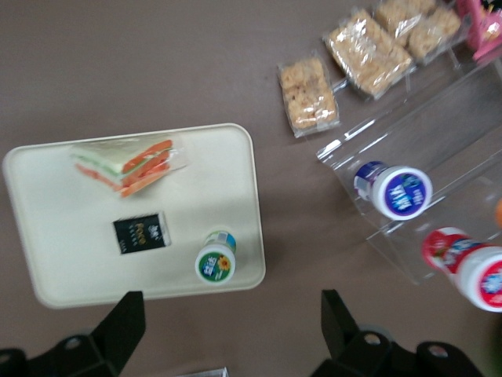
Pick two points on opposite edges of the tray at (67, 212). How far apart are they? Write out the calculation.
Real size ≈ 39.1 cm
Opposite edges: (19, 230), (258, 204)
Apparent size = sqrt((258 - 19)^2 + (230 - 204)^2) = 240 px
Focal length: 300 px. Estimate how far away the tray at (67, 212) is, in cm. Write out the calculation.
Depth = focal length * real size / apparent size = 300 * 39.1 / 240 = 48.9 cm
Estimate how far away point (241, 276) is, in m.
0.50
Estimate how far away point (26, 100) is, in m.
0.45
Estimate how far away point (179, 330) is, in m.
0.52
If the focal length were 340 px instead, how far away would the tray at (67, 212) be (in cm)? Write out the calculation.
Depth = focal length * real size / apparent size = 340 * 39.1 / 240 = 55.4 cm
